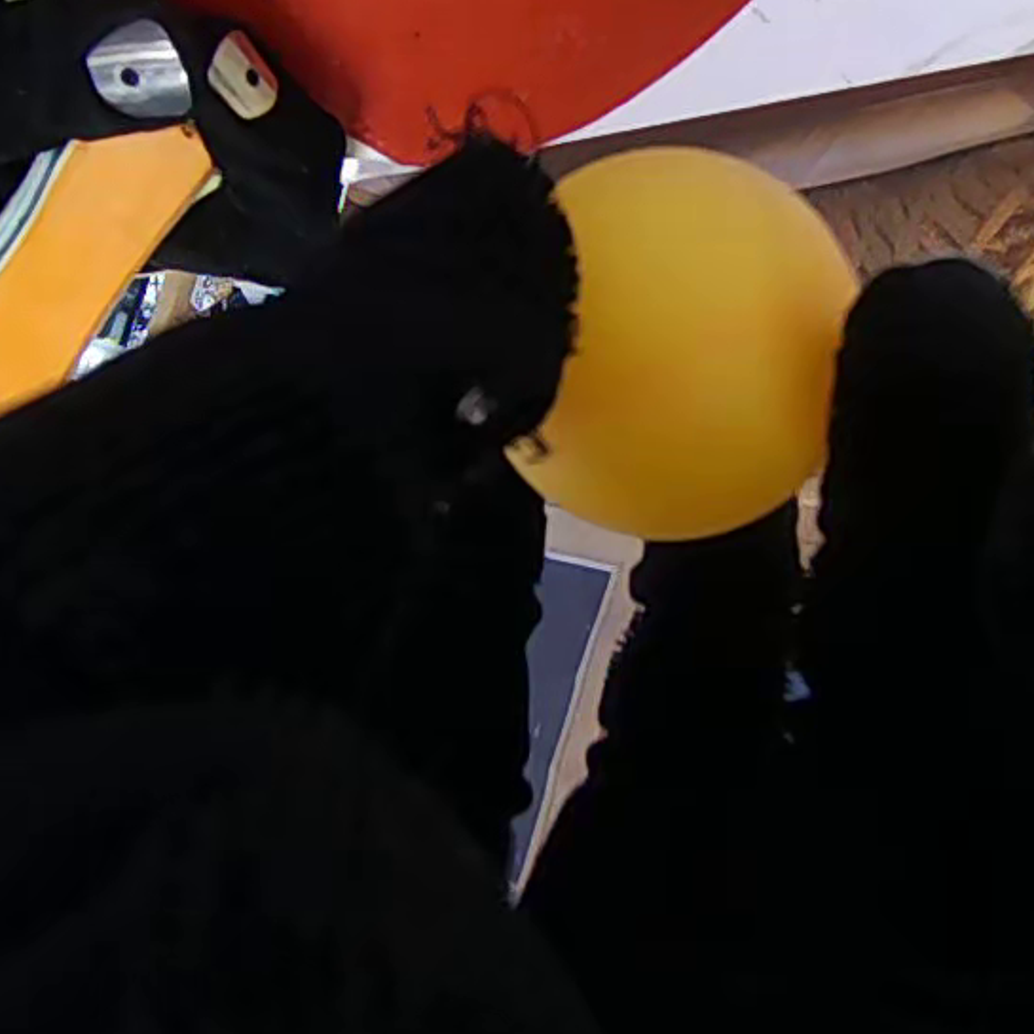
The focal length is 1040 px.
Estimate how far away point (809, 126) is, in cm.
62.7
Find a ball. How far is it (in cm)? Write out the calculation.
Location: (680, 446)
Edges: (654, 539), (722, 154)
Size in pixels = √((722 − 654)² + (539 − 154)²) = 391 px
Actual size ≈ 4.4 cm
Distance = focal length × actual size / size in pixels = 1040 × 4.4 / 391 = 11.7 cm
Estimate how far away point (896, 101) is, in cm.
58.3
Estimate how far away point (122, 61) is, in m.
0.156
